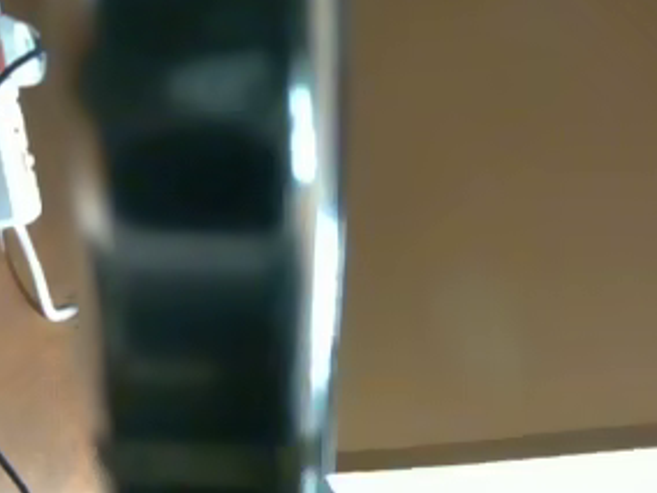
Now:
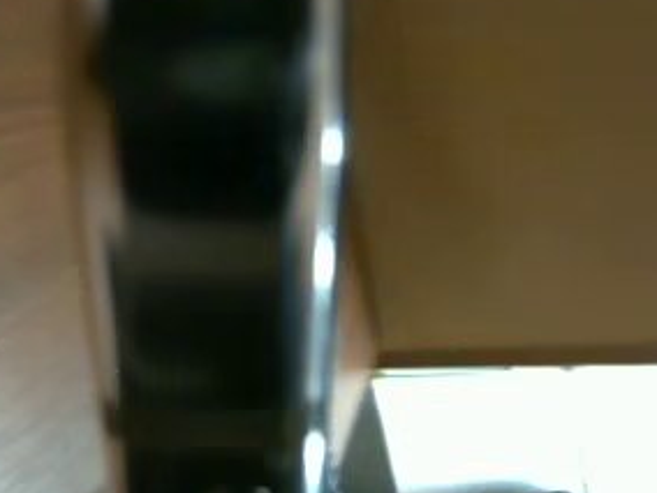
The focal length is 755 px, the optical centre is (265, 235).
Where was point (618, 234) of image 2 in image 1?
[378, 361]
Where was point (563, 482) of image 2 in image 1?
out of view
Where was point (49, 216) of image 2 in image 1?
out of view
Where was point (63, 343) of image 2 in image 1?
out of view
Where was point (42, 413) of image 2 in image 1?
out of view
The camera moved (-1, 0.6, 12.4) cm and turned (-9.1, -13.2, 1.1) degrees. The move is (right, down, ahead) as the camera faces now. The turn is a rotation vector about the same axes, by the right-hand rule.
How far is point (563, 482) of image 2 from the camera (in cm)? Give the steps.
Match in image 1: out of view, so can't triangulate
Estimated depth ≈ 233.6 cm
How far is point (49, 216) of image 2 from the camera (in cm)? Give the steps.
Match in image 1: out of view, so can't triangulate
Estimated depth ≈ 34.1 cm
